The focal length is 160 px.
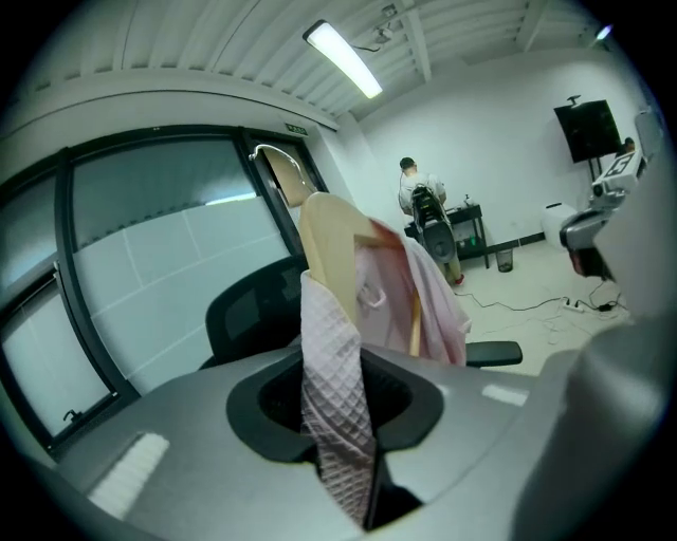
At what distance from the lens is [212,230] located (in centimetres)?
98.9

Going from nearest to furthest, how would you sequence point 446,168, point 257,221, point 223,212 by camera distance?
1. point 223,212
2. point 257,221
3. point 446,168

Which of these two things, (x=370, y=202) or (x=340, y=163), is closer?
(x=340, y=163)

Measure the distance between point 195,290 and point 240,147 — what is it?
1.454 m

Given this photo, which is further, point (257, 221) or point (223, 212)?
point (257, 221)

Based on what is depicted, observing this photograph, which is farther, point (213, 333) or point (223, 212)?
point (223, 212)

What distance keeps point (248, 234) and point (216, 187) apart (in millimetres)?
506

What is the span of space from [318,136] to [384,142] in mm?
1006

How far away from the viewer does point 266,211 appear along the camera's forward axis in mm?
1371

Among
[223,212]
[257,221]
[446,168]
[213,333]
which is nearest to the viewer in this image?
[213,333]

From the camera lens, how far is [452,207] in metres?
1.927

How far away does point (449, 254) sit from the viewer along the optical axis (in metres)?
1.453

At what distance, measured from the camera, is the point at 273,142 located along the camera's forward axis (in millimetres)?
1542

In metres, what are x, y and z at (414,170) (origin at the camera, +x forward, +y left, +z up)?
(1.642, -0.960, 1.199)

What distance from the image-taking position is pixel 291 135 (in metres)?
1.716

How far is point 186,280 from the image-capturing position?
80.9cm

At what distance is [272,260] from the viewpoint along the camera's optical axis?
52.49 inches

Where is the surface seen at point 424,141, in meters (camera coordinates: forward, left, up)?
(1.720, -1.268, 1.816)

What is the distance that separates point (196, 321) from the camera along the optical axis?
0.802 meters

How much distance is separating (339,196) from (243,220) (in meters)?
1.291

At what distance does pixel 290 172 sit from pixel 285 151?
35.1 centimetres

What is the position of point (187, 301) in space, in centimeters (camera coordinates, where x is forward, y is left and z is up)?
(79.0, 93.0, -20.6)

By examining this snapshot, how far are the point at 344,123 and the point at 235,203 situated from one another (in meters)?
2.187
